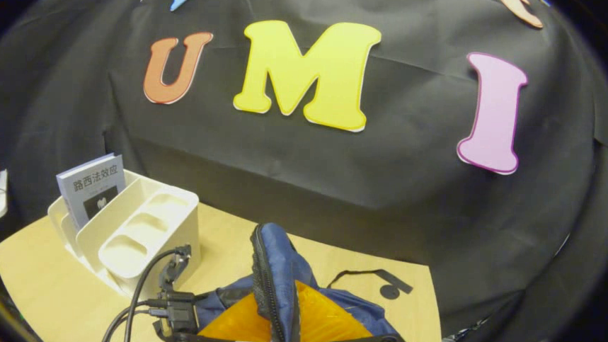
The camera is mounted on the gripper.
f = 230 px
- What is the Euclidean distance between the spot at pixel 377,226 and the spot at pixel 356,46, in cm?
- Approximately 51.4 centimeters.
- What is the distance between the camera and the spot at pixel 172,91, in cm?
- Estimated at 64.2 centimeters.
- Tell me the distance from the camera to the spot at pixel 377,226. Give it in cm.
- It's roughly 55.4 centimeters from the lens.
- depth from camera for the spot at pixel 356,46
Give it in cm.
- Close to 45.3 centimeters.
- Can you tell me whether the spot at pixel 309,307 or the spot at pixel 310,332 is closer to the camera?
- Pretty sure it's the spot at pixel 310,332.
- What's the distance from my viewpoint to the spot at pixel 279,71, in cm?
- 53.1 centimeters from the camera.
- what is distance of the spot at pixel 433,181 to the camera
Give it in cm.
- 46.1 centimeters or so.
